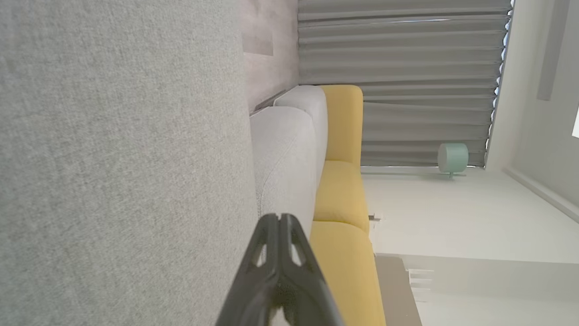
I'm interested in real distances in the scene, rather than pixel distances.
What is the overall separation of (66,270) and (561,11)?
392.9 centimetres

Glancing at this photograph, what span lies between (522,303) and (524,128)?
2.048m

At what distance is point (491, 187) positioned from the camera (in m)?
3.091

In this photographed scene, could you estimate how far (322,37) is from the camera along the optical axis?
353.3 cm

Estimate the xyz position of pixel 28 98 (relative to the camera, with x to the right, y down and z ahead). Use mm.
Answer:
(-92, -23, 112)

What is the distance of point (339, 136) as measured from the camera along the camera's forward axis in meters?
2.837

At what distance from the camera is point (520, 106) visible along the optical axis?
3341mm

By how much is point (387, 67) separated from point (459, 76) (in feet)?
2.319

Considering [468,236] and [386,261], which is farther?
[468,236]

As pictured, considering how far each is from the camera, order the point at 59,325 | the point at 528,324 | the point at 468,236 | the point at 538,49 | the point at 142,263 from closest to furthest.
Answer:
1. the point at 59,325
2. the point at 142,263
3. the point at 528,324
4. the point at 468,236
5. the point at 538,49

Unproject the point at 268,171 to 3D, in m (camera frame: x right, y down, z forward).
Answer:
(-0.048, 0.022, 0.736)

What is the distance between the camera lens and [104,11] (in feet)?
0.489

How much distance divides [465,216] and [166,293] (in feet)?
9.051

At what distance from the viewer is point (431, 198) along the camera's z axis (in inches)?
113.78

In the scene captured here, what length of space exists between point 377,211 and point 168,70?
258.5cm

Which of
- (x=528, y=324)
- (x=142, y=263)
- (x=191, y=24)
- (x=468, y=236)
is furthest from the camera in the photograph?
(x=468, y=236)

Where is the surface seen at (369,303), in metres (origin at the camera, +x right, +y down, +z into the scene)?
(0.292, 0.509, 1.140)

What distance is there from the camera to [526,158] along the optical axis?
3.270 metres

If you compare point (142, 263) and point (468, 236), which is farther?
point (468, 236)

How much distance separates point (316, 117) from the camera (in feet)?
5.853

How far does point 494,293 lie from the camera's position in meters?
1.975

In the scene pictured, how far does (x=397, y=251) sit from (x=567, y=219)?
1.451 meters

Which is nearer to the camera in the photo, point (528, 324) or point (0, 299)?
point (0, 299)
